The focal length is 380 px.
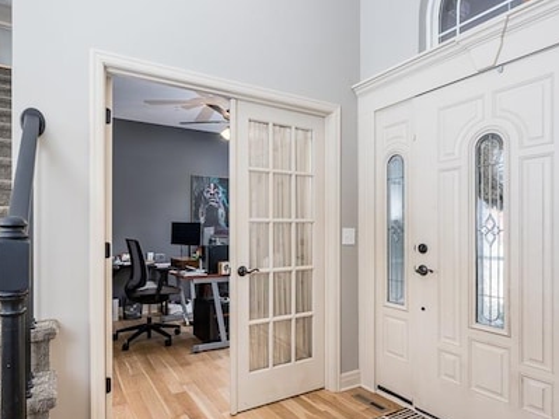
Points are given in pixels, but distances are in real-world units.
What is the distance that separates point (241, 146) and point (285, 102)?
45cm

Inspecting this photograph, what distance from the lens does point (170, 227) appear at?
6074mm

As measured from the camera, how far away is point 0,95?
10.5 feet

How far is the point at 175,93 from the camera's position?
15.5 feet

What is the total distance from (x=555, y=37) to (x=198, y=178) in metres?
5.28

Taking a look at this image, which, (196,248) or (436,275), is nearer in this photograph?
(436,275)

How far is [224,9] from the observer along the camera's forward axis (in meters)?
2.44

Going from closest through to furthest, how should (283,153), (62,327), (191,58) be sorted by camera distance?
(62,327)
(191,58)
(283,153)

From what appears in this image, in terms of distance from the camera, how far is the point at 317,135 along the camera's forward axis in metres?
2.87

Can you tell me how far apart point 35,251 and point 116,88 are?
3456 mm

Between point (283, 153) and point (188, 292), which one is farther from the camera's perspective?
point (188, 292)

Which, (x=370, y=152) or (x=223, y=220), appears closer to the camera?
(x=370, y=152)

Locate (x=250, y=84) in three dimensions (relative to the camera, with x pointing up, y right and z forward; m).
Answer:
(0.81, -0.20, 2.50)

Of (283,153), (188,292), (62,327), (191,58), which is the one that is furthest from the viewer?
(188,292)

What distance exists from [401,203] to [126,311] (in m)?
4.21

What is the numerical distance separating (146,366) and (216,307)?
914 mm

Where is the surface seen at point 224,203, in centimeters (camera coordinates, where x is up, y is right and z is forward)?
(8, -98, 660)

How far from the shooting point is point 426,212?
247cm

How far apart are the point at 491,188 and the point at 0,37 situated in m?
7.37

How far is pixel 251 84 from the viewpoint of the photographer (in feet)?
8.21

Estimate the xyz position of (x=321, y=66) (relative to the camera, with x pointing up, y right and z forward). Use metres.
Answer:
(1.04, 0.30, 2.83)

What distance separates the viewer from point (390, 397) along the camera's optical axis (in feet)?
8.71

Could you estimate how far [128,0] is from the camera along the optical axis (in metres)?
2.10
